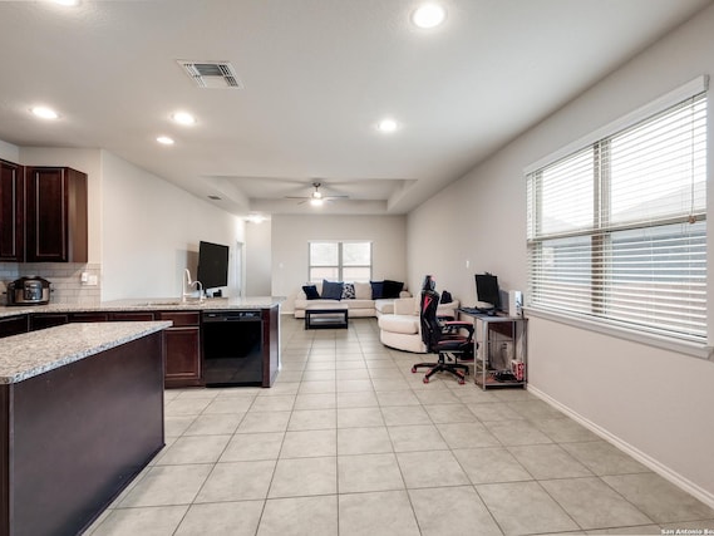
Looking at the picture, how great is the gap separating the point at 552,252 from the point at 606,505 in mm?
2057

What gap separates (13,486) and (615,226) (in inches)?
142

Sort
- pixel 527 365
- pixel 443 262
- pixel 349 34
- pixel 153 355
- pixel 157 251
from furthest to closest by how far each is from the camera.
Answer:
1. pixel 443 262
2. pixel 157 251
3. pixel 527 365
4. pixel 153 355
5. pixel 349 34

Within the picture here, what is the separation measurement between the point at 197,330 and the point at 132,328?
4.46 feet

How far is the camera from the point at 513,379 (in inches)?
145

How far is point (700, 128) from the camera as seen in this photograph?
183cm

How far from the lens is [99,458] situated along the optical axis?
6.10 feet

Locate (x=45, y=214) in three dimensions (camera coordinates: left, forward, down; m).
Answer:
(3.36, 3.76, -0.58)

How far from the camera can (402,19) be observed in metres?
1.88

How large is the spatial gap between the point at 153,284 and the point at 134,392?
10.6 ft

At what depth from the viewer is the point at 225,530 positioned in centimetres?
172

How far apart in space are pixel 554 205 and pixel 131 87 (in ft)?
12.3

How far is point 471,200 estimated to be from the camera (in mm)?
4896

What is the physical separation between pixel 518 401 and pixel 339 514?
7.34 ft

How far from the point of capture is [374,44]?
6.91 ft

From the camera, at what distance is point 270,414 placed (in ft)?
10.1

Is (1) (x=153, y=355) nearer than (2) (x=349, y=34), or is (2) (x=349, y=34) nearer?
(2) (x=349, y=34)

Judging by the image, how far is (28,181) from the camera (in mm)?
3726

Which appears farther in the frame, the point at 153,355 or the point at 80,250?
the point at 80,250

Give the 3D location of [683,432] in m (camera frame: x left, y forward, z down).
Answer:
(-1.92, 1.92, 0.97)

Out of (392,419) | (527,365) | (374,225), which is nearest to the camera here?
(392,419)

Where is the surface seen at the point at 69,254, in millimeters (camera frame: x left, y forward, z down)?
(3091, 3737, -147)

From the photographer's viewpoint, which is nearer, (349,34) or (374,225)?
(349,34)
